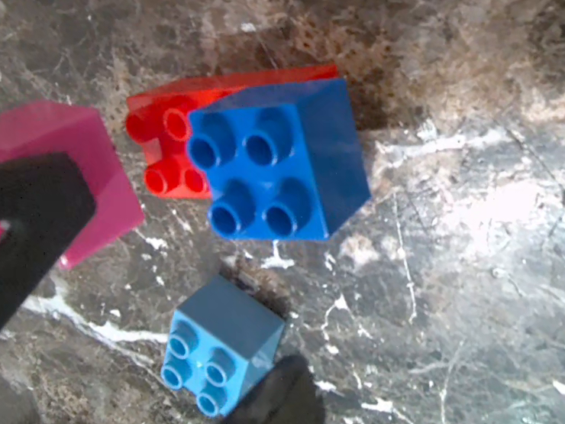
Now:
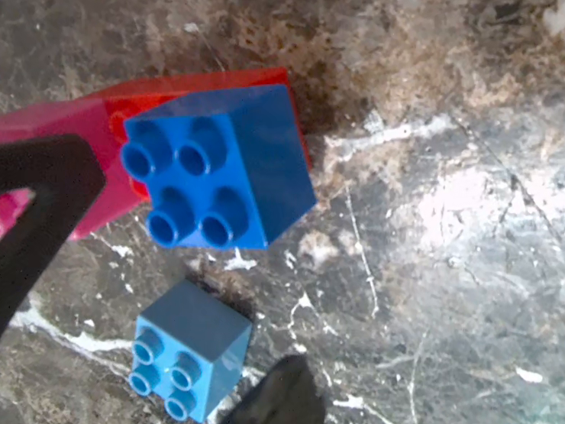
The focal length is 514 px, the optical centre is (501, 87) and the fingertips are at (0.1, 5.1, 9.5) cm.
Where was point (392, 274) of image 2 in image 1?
[433, 281]
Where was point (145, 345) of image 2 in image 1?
[181, 339]
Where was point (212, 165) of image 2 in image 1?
[279, 155]
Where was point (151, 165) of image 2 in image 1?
[217, 155]
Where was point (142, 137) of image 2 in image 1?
[207, 128]
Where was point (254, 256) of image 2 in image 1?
[293, 255]
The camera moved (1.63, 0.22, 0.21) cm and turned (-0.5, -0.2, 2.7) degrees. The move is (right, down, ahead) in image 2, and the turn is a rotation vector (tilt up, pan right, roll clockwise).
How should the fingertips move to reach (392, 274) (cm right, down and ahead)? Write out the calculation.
In image 1: (433, 281)
Lens distortion: small
Corrected for the turn = (433, 281) rotated by (0.5, 0.2, -2.7) degrees = (444, 279)
Parallax in x = 444 - 392 = 52 px
Pixels from centre = 444 - 501 = -57 px
Depth = (focal length · move right - pixels from centre · move ahead) / parallax = (514 · 1.63 - (-57) · 0.21) / 52 = (837.82 - (-11.97)) / 52 = 849.79 / 52 = 16.3 cm
Right of the camera ≈ -3.5 cm
Down from the camera ≈ 5.5 cm
From the fingertips = (right, down, depth) - fingertips = (-3.5, 5.5, 16.3) - (0.1, 5.1, 9.5) = (-3.6, 0.4, 6.8) cm
Between the fingers? no
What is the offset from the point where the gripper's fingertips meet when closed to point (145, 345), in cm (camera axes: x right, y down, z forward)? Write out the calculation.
In image 1: (181, 339)
Lens distortion: small
Corrected for the turn = (181, 339) rotated by (0.5, 0.2, -2.7) degrees = (197, 348)
Parallax in x = 197 - 145 = 52 px
Pixels from centre = 197 - 501 = -304 px
Depth = (focal length · move right - pixels from centre · move ahead) / parallax = (514 · 1.63 - (-304) · 0.21) / 52 = (837.82 - (-63.84)) / 52 = 901.66 / 52 = 17.3 cm
Right of the camera ≈ -12.0 cm
Down from the camera ≈ 8.1 cm
From the fingertips = (right, down, depth) - fingertips = (-12.0, 8.1, 17.3) - (0.1, 5.1, 9.5) = (-12.1, 3.0, 7.8) cm
Between the fingers? no
